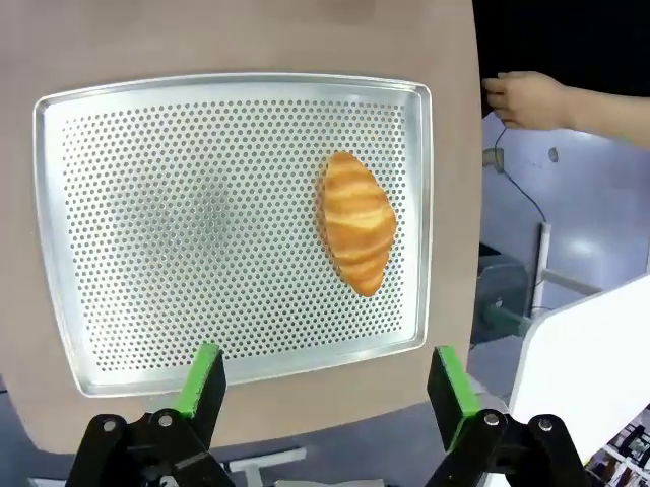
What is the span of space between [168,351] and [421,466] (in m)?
1.935

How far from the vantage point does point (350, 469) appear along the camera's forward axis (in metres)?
1.604

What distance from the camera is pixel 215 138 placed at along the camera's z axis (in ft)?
1.040

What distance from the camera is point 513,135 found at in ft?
4.968

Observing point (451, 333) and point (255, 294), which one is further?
point (451, 333)

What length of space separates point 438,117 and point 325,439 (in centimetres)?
151.8

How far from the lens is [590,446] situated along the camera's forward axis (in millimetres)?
758

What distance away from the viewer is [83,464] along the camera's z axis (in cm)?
6.5

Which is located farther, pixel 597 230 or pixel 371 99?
pixel 597 230

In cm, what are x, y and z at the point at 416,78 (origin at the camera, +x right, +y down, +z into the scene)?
(10.0, -19.0, 36.6)

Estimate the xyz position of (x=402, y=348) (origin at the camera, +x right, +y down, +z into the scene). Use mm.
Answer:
(91, 116, 418)

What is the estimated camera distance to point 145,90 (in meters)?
0.287

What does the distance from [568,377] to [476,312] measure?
483 millimetres

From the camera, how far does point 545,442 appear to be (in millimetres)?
73

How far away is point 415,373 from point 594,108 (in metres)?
0.435

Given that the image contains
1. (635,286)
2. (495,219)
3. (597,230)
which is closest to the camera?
(635,286)

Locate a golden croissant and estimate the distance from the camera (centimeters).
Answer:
(358, 222), 32.7 centimeters

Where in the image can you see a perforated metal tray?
(204, 203)

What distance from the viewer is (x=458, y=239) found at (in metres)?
0.426
